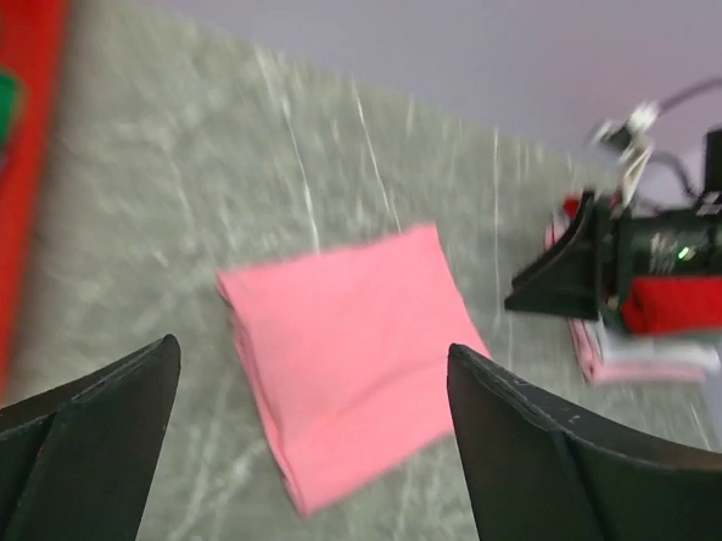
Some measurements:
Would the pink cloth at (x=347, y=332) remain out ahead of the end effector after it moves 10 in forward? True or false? false
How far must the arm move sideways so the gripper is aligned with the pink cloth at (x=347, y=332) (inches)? right by 0.8 in
